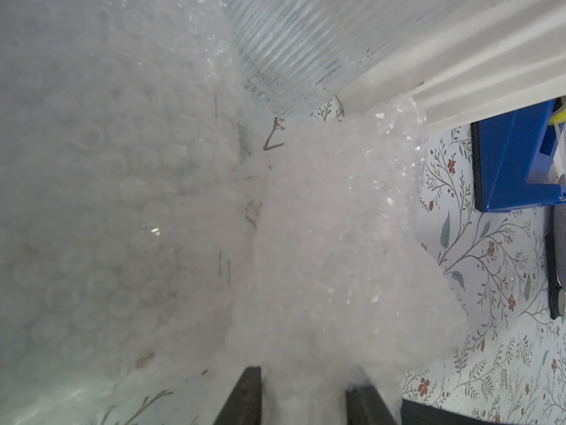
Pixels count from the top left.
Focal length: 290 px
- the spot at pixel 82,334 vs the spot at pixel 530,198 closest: spot at pixel 82,334
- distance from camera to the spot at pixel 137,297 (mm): 123
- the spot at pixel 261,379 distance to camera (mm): 90
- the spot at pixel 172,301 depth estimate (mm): 128
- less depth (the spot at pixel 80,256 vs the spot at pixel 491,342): spot at pixel 80,256
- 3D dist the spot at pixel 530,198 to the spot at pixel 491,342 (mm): 135
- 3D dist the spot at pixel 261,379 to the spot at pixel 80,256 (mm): 79
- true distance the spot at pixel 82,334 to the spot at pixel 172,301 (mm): 31
